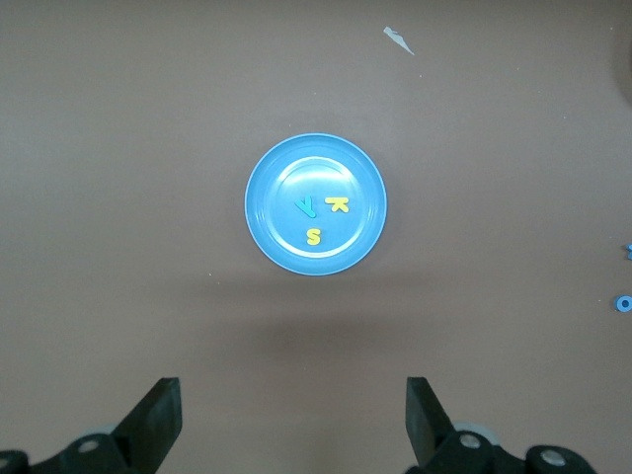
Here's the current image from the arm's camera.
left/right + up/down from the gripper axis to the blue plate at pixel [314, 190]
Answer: To center the blue plate at pixel [314, 190] on the tool axis, the gripper moves 0.3 centimetres right and 10.1 centimetres up.
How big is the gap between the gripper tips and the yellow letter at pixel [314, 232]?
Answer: The gap from the gripper tips to the yellow letter at pixel [314, 232] is around 39.5 centimetres.
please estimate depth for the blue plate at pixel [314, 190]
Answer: The camera depth at the blue plate is 54.6 centimetres.
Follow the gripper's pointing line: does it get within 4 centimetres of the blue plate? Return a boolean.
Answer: false
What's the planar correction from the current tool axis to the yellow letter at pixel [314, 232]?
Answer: The alignment correction needed for the yellow letter at pixel [314, 232] in the gripper frame is 0.3 centimetres right and 4.1 centimetres up.
